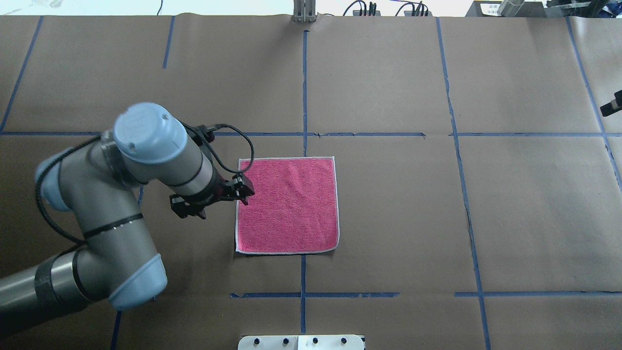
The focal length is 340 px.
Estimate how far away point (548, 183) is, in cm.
85.3
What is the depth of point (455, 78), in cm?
96.8
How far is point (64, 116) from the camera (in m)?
0.906
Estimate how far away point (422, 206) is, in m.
0.831
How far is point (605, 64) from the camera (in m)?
0.984
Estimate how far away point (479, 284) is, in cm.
76.7
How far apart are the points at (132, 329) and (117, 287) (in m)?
0.377
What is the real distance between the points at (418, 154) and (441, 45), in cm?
36.4
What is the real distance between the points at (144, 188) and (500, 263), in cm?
86.9
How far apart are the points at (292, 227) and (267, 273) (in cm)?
11.8
